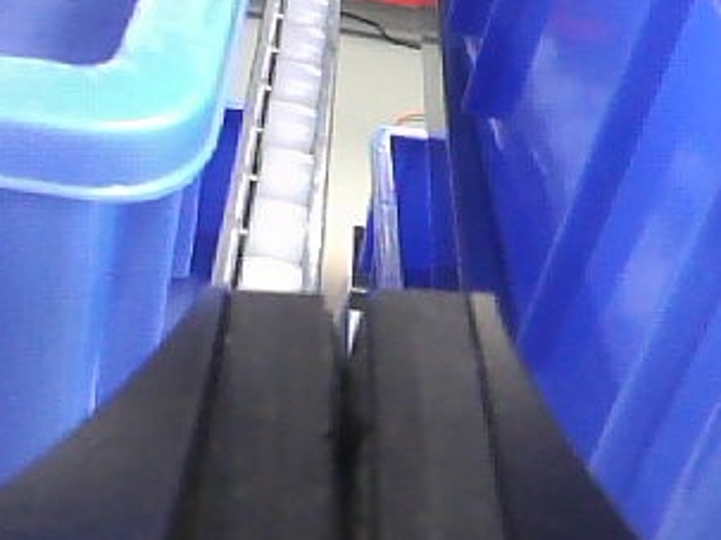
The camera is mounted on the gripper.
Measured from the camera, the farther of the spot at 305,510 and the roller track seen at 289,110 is the roller track seen at 289,110.
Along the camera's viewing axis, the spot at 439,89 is 54.4 cm out.
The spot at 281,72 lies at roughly 51.1 cm from the camera.
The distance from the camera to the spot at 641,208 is 29.3 cm.
